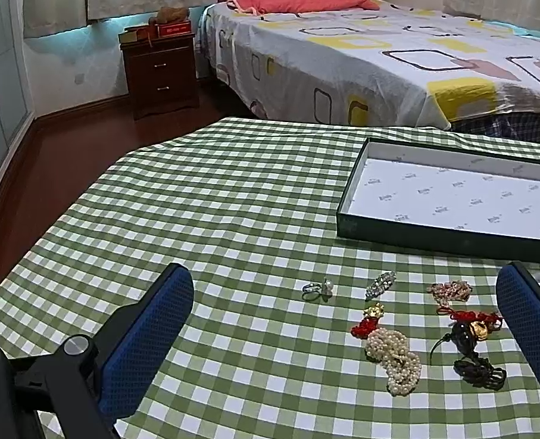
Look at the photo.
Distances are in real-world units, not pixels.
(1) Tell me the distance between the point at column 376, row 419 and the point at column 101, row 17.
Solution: 8.1 feet
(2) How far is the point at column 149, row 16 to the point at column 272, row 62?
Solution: 4.5 feet
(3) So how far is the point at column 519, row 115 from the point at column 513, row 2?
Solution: 4.2 feet
